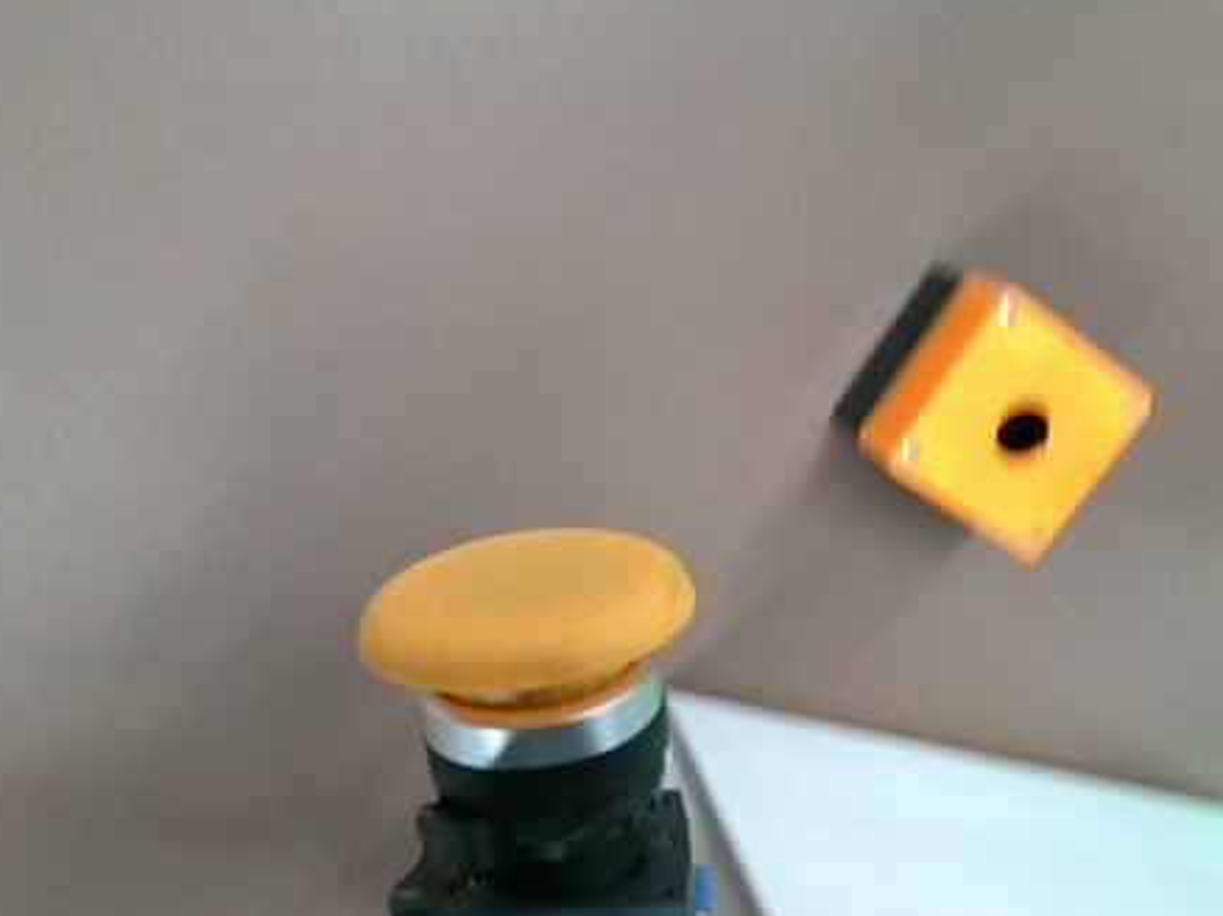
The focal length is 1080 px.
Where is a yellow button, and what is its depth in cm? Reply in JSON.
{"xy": [534, 615], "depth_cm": 12.2}
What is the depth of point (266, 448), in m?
0.405
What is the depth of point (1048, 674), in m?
0.519
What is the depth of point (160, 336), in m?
0.381
